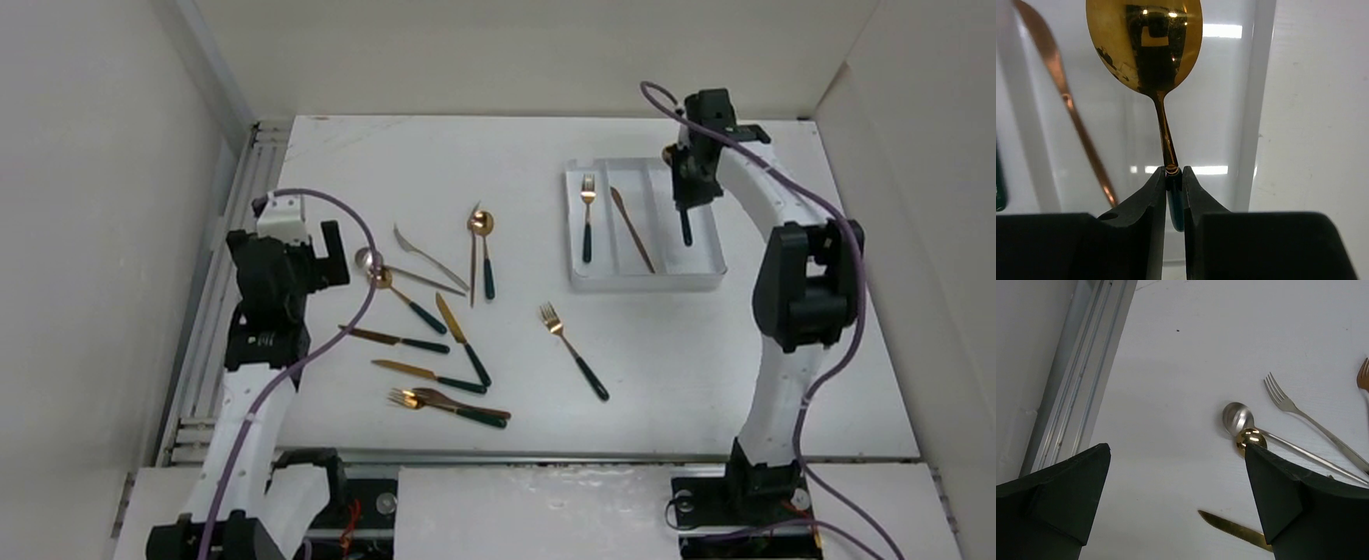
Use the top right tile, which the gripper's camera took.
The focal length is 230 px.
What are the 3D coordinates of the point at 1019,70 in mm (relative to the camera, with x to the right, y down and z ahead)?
(-131, -56, 182)

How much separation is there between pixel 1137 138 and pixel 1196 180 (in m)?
0.110

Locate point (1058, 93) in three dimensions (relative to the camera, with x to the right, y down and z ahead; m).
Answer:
(-0.104, -0.040, 0.190)

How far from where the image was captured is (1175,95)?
7.81 inches

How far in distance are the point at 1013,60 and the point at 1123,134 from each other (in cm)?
10.2

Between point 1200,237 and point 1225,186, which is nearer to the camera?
point 1200,237

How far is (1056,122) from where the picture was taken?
0.199 m

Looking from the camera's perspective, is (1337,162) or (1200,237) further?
(1337,162)

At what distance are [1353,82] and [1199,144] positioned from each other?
0.153 m

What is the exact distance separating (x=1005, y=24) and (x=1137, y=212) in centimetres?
18.3

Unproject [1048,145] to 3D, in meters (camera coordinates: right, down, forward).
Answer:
(-0.122, 0.003, 0.206)

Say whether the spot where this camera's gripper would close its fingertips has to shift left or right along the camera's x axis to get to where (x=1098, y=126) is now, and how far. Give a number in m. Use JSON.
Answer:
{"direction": "left", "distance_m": 0.070}

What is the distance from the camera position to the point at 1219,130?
0.699ft

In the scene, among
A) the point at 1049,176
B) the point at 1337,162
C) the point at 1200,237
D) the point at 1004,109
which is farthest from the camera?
the point at 1337,162

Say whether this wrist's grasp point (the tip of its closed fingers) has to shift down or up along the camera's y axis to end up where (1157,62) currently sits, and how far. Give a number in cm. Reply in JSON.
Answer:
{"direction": "up", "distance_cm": 5.5}

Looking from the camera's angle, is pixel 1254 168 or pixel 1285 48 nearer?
pixel 1285 48

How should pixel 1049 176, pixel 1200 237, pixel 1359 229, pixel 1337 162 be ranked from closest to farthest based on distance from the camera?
pixel 1200 237
pixel 1049 176
pixel 1337 162
pixel 1359 229

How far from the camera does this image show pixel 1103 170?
0.218 metres

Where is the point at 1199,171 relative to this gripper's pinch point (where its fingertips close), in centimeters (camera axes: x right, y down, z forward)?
(2.1, 1.0, 7.8)

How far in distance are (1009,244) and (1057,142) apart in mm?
197

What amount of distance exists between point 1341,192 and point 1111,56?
0.902 feet

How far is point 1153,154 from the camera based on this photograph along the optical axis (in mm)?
217

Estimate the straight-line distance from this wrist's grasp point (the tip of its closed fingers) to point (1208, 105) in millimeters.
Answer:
79

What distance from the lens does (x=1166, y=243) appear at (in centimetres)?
26.2

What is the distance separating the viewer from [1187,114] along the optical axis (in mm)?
205

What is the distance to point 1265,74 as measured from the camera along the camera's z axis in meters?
0.199

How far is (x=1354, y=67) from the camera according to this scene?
20.4 centimetres
